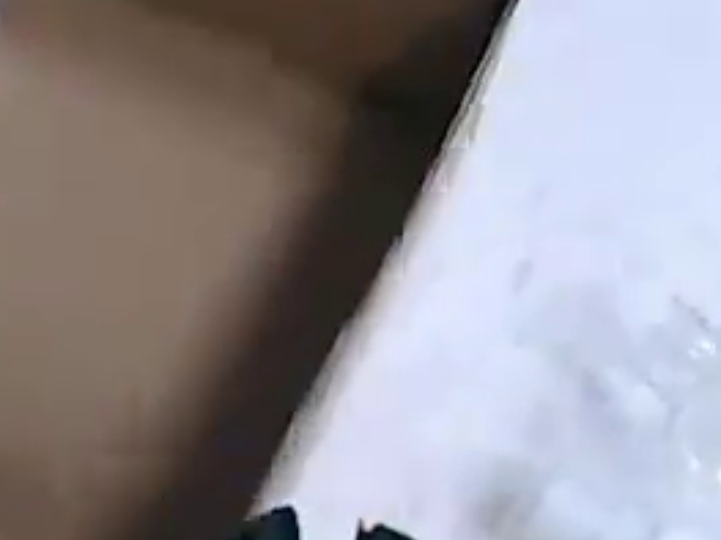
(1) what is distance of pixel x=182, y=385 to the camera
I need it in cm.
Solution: 24.9cm
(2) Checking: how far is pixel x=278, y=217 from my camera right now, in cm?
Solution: 27.6cm
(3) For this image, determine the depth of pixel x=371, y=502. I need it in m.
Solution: 0.240m
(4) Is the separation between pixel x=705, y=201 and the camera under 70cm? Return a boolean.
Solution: True
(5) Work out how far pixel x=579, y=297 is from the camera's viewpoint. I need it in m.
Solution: 0.275m
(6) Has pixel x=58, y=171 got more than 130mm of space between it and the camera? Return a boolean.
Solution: True
